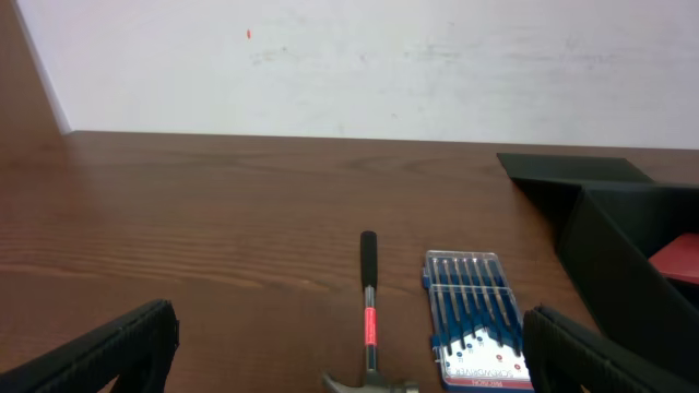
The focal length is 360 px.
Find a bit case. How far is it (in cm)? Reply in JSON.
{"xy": [476, 318], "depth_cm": 28.6}
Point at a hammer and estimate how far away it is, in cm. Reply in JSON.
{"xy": [369, 261], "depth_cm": 35.1}
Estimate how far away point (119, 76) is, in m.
0.589
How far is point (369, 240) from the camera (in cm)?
37.7
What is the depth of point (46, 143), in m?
0.605
